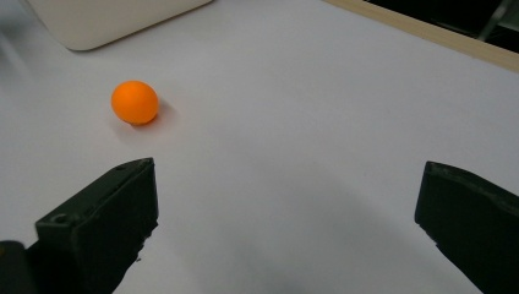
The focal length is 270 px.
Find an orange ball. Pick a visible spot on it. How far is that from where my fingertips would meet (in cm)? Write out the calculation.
Where the fingertips would meet: pixel (280, 162), depth ≈ 11.2 cm
Orange ball: pixel (134, 96), depth ≈ 22.9 cm
Ahead = object depth - fingertip depth = 22.9 - 11.2 = 11.7 cm
Right of the fingertips ≈ -11.7 cm
Down from the fingertips ≈ -5.0 cm
Total distance = √(ahead² + right² + down²) = √(11.7² + (-11.7)² + (-5.0)²) = 17.3 cm
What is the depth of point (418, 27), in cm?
36.1
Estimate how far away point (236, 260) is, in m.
0.17
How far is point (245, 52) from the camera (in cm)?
32.7
